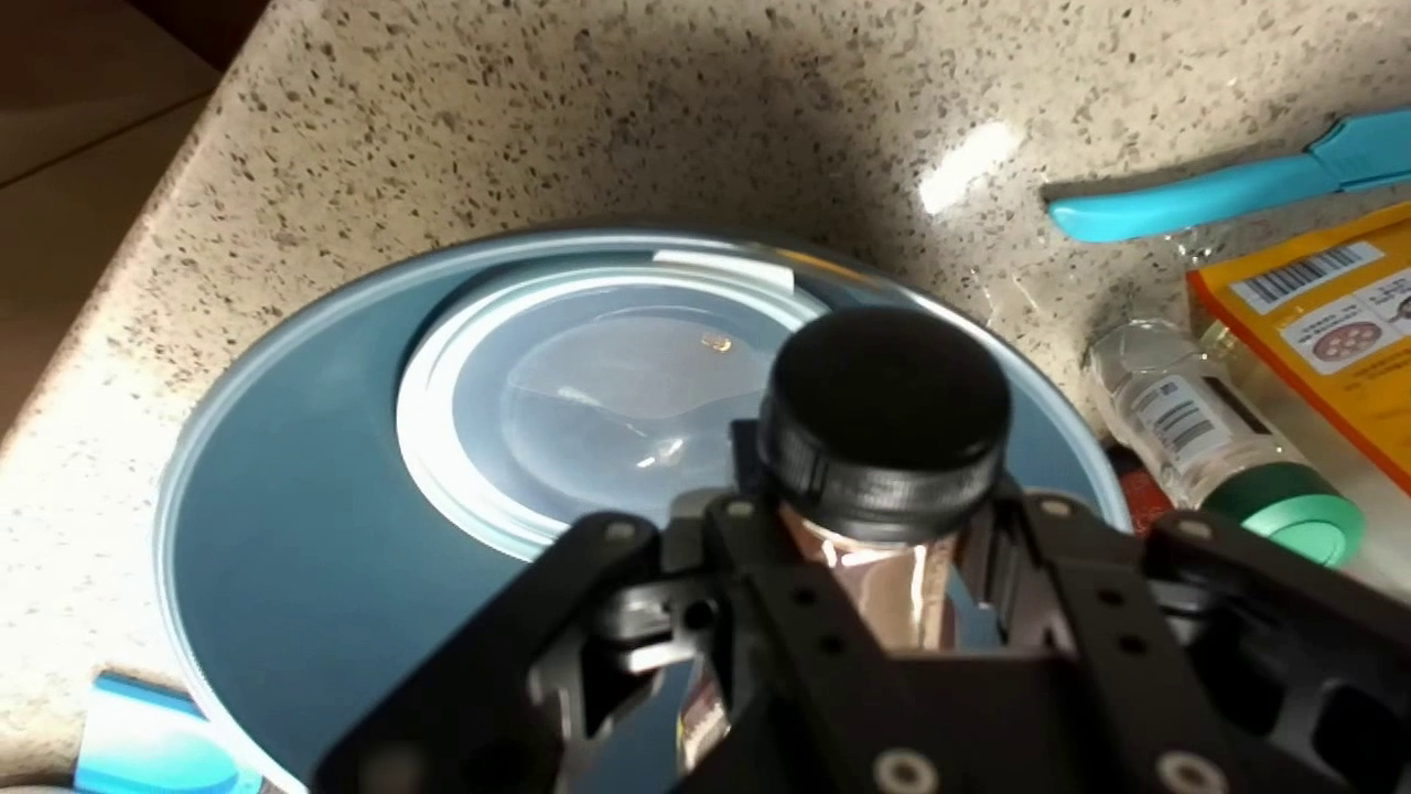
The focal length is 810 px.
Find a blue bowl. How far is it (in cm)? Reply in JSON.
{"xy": [321, 577], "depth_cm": 27.8}
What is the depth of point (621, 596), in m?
0.11
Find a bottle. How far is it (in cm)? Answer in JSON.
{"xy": [1227, 464], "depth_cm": 25.6}
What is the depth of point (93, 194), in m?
0.72
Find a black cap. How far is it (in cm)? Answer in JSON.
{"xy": [884, 411], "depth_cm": 13.2}
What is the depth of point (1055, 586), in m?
0.10
